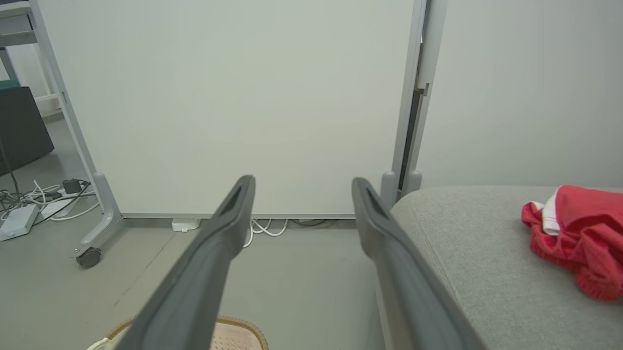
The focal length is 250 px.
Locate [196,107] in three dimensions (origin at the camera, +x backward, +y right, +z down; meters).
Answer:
(-0.687, -0.328, -0.193)

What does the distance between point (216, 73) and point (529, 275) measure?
2.400ft

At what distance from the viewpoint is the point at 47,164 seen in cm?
153.9

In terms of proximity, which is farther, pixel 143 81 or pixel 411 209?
pixel 143 81

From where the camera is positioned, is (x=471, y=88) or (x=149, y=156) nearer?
(x=471, y=88)

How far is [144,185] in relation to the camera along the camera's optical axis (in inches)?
31.99

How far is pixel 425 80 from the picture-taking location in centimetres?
64.2

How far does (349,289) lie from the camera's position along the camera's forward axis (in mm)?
678

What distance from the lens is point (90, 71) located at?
646 mm

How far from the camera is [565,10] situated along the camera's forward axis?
551mm

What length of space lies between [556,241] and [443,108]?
1.614 ft

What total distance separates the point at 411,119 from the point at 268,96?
1.330 feet

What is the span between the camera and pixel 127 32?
1.975ft

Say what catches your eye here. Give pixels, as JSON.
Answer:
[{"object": "red-and-white garment", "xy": [584, 233]}]

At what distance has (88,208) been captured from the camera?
3.388 feet

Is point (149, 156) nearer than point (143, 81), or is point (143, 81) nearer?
point (143, 81)

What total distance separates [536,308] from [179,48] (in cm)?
82.4

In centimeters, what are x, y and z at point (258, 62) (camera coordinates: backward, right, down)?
(-63.2, -13.9, -29.5)
